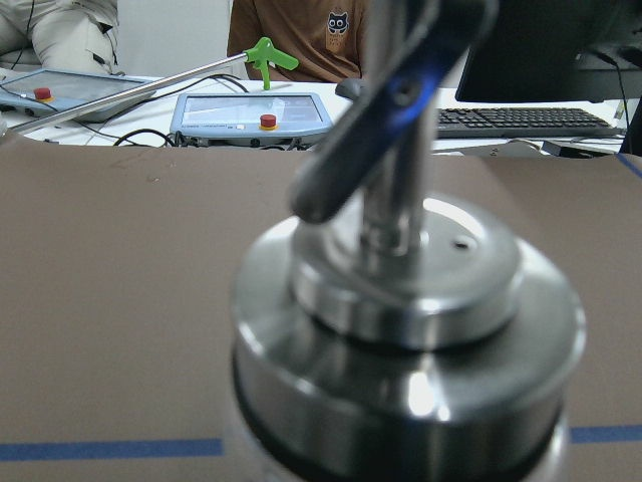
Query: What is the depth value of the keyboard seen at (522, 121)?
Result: It's roughly 97.5 cm from the lens.
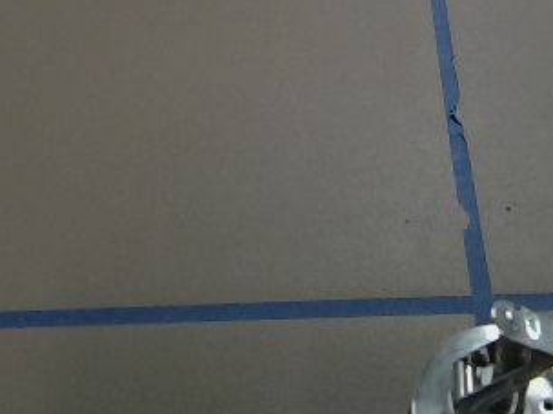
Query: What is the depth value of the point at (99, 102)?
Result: It's roughly 52.9 cm from the lens.
